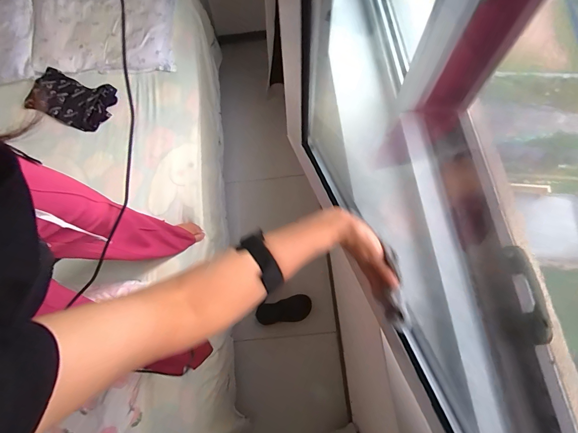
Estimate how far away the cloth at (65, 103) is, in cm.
136.8
